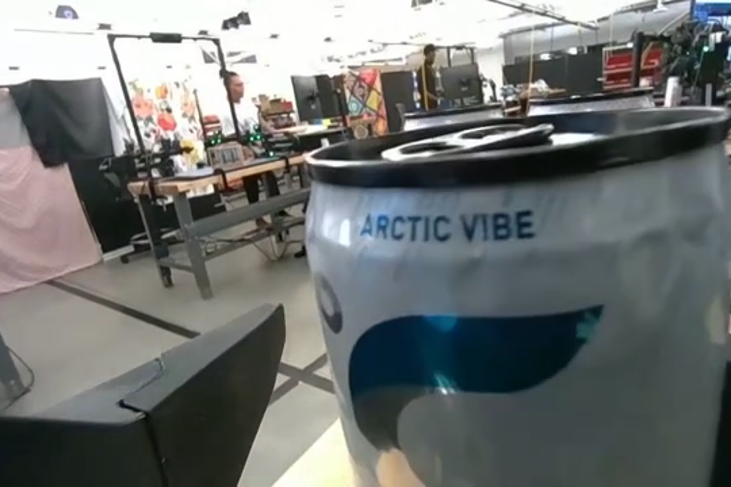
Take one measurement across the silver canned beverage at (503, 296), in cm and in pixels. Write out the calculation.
Physical size ≈ 6.1 cm
Endpoints: (316, 296), (730, 296)
Size in the image = 730 - 316 = 414 px
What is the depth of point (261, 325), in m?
0.093
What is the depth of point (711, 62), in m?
1.341
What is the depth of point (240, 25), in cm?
435.9
